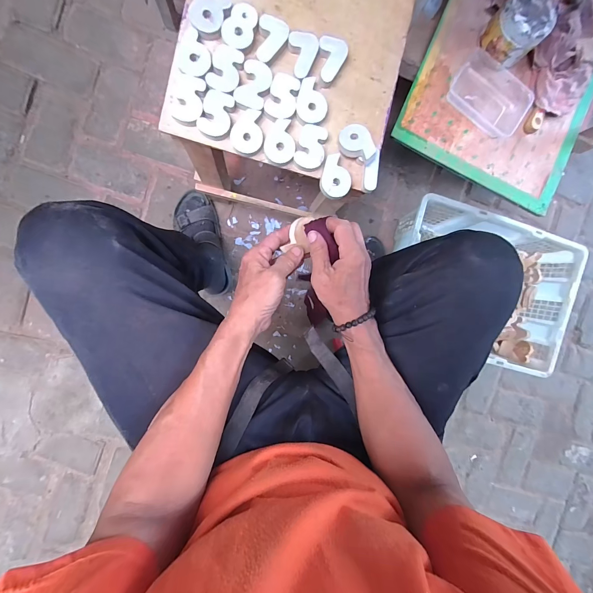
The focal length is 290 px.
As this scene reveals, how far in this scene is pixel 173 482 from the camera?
0.292 metres

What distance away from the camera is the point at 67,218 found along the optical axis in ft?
0.895

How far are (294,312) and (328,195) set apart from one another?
0.432 meters

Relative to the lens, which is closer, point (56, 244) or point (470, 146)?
point (56, 244)

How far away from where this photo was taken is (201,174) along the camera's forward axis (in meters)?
0.577

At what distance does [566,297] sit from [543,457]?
0.609 meters

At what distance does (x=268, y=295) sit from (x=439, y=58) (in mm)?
674

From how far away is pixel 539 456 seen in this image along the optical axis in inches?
39.50

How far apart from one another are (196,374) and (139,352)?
64mm

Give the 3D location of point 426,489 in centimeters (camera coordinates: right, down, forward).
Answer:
(14.3, 21.1, 32.0)

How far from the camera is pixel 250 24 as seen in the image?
0.417 m

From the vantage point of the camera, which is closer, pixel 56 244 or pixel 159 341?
pixel 56 244

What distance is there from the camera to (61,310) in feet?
0.915

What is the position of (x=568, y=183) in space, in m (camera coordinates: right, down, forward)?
(0.889, -0.370, 0.956)

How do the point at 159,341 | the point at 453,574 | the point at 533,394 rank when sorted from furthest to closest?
1. the point at 533,394
2. the point at 159,341
3. the point at 453,574

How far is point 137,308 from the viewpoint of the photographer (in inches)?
11.88

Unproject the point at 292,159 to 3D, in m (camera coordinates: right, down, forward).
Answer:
(-0.006, -0.206, 0.437)

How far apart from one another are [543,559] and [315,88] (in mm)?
607

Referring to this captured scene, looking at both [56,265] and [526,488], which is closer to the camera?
[56,265]

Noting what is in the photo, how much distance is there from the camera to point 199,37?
409 millimetres

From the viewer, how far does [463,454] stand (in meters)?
0.953

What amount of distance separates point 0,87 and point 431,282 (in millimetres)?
1078

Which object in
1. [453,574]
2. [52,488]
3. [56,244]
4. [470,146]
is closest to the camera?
[453,574]
